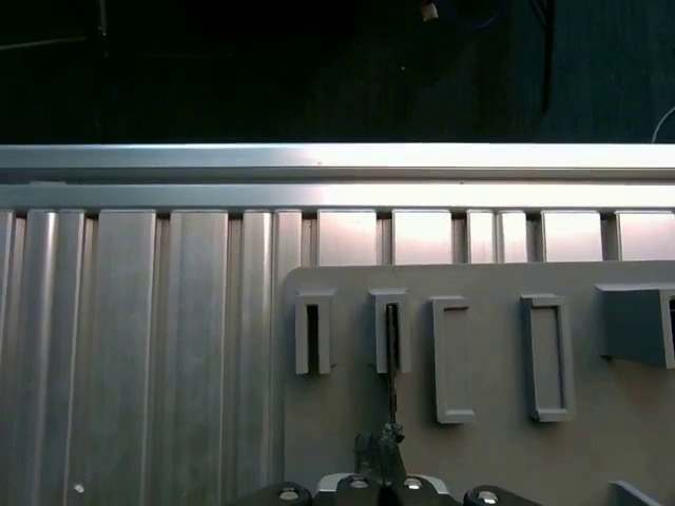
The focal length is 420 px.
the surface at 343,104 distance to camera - 1036 millimeters
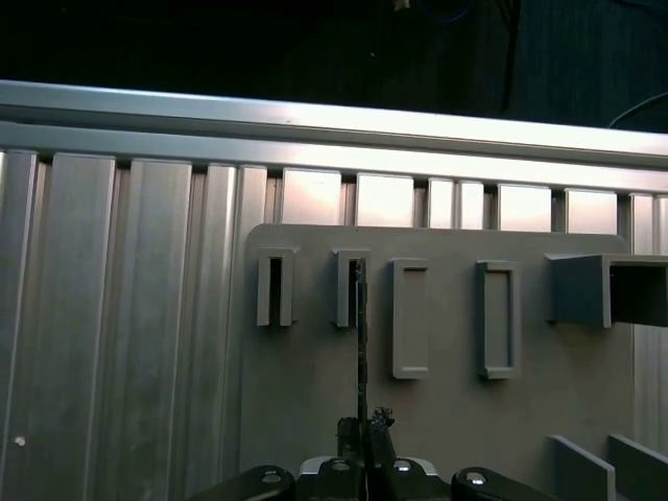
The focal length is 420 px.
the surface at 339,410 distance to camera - 207 millimeters
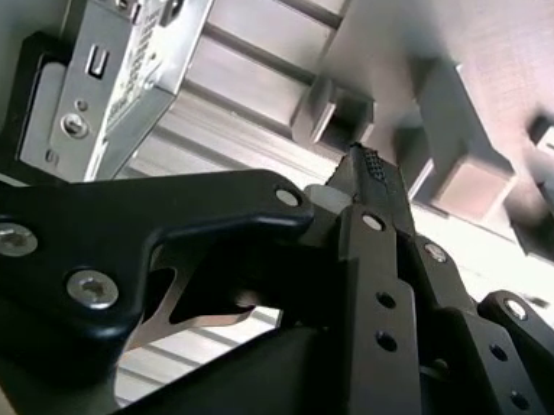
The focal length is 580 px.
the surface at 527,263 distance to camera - 421 millimeters
